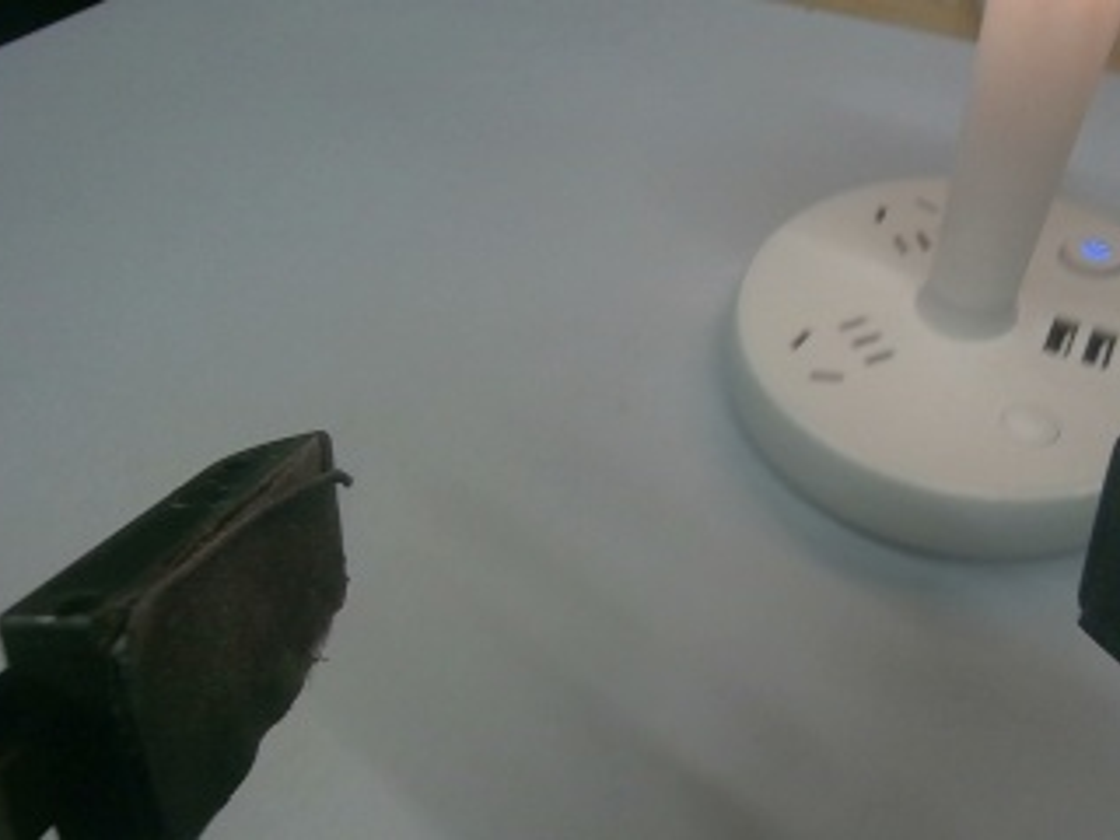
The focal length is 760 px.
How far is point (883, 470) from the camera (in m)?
0.165
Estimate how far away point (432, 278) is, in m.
0.265
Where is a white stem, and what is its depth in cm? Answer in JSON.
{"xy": [1027, 141], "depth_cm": 14.7}
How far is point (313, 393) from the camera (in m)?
0.236
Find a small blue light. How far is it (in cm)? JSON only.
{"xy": [1093, 253], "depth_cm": 19.7}
